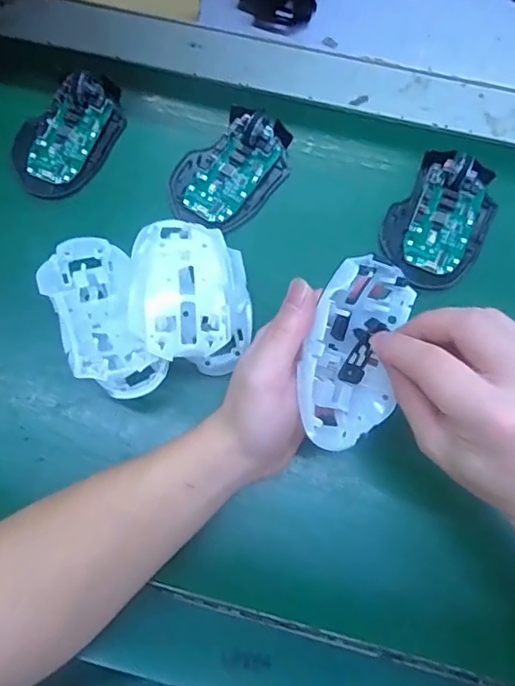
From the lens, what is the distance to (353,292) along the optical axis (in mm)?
351

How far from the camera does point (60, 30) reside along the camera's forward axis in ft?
1.512

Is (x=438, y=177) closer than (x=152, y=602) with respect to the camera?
No

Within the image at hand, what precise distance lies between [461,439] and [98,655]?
0.898 ft

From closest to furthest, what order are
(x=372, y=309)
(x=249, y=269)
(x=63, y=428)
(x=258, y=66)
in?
(x=372, y=309) → (x=63, y=428) → (x=249, y=269) → (x=258, y=66)

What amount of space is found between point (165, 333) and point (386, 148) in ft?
0.848

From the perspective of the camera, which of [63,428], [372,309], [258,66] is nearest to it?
[372,309]

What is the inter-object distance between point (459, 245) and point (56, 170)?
326 mm

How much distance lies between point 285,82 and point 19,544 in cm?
41.1

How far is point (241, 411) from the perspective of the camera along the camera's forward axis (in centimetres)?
32.1

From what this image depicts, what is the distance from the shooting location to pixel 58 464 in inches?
15.10

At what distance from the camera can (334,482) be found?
0.394 metres

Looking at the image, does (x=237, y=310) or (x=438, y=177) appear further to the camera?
(x=438, y=177)

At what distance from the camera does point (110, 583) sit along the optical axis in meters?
0.323

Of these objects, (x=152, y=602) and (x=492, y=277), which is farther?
(x=492, y=277)

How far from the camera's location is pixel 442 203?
444mm

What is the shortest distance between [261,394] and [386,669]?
217 millimetres

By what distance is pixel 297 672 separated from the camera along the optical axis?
0.366 m

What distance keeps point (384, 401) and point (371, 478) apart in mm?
74

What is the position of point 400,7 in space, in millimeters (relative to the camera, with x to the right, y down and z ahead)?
(129, -305, 502)

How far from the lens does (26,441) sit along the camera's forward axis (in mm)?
385

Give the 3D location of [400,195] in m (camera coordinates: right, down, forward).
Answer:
(0.116, -0.120, 0.454)

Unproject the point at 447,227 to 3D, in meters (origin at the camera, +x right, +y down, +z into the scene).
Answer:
(0.149, -0.091, 0.442)
